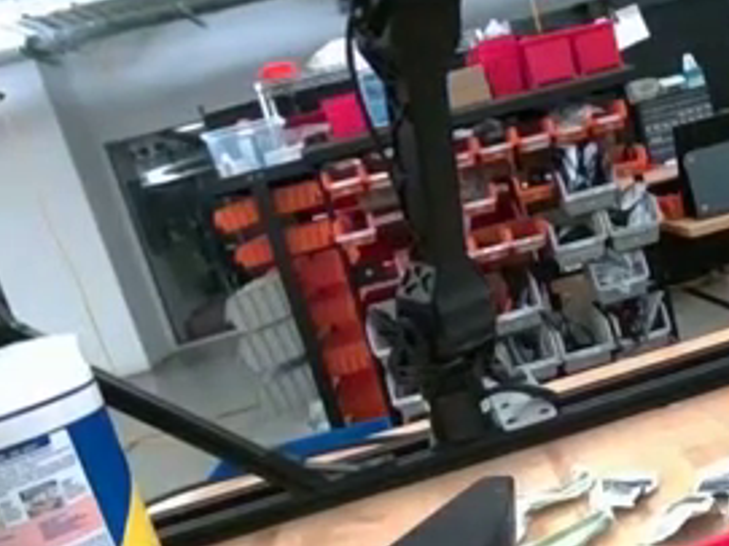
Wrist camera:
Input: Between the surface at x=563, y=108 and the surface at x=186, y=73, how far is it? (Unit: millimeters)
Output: 3618 millimeters.
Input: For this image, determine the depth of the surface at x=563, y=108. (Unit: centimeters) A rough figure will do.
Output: 232 centimeters.
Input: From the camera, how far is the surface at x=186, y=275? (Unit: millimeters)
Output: 5515 millimeters.
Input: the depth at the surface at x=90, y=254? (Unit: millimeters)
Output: 5542 millimeters.
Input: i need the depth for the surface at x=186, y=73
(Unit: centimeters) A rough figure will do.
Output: 553 centimeters.
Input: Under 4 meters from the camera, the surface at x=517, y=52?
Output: Yes.
